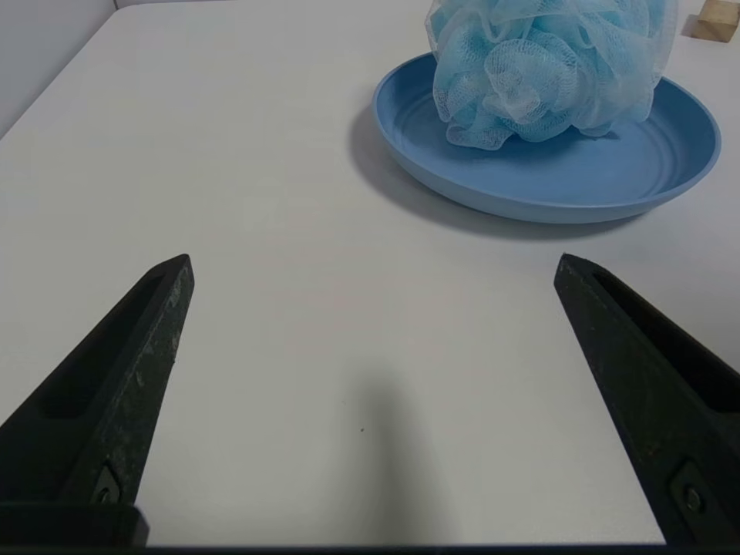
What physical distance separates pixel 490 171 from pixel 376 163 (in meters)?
0.071

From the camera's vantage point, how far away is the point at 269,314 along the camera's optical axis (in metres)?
0.236

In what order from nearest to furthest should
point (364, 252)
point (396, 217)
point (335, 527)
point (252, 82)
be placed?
point (335, 527), point (364, 252), point (396, 217), point (252, 82)

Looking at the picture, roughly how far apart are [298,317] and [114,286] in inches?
3.89

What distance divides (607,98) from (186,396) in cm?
25.7

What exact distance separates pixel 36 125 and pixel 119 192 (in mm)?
126

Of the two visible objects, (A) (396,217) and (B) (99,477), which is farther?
(A) (396,217)

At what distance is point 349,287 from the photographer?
0.249 meters

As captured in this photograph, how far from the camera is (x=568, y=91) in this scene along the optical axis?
0.270 metres

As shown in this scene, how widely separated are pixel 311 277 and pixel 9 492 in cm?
19.6

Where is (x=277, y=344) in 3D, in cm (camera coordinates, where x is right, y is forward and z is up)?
(-4.2, 22.4, -3.0)

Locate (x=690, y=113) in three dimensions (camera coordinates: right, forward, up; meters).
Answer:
(0.196, 0.319, 0.101)

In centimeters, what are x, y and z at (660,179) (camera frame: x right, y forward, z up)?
(17.0, 30.3, 5.7)

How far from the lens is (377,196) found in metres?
0.299

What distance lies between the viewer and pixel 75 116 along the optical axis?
364 millimetres

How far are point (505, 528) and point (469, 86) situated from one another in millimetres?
227

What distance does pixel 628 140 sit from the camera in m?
0.333

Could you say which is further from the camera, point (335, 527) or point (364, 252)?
point (364, 252)

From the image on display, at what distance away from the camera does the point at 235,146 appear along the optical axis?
33.5cm

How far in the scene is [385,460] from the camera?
0.618 feet

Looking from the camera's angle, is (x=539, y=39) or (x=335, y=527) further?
(x=539, y=39)

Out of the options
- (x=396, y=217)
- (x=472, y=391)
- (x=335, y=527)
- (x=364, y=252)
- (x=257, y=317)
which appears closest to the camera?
(x=335, y=527)

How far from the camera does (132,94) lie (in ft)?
1.271
